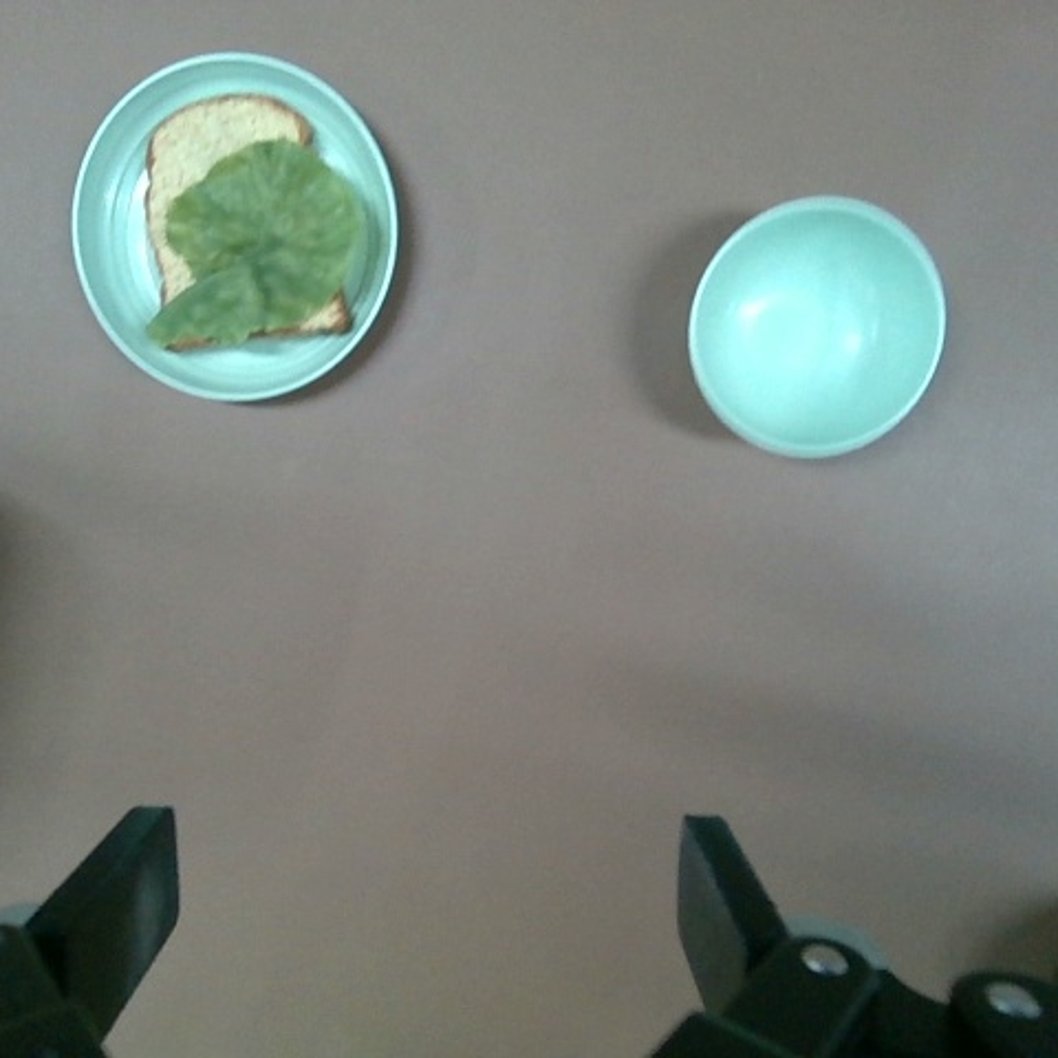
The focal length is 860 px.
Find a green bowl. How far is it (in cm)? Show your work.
Location: (816, 336)
Edge pixels: (817, 197), (817, 457)
Size in pixels = 457 - 197 = 260 px
Physical size ≈ 13.8 cm
Depth = focal length * physical size / size in pixels = 860 * 13.8 / 260 = 45.6 cm
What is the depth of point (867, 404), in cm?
48.0
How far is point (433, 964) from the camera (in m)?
0.59
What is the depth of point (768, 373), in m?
0.50
